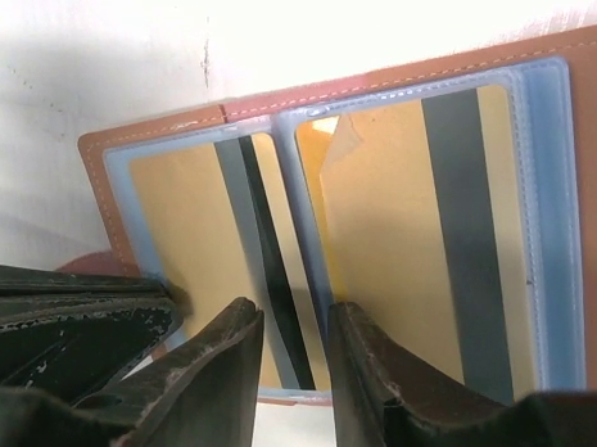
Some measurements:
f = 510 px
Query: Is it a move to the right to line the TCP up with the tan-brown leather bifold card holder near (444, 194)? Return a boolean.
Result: true
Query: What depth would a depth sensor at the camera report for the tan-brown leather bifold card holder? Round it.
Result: 13 cm
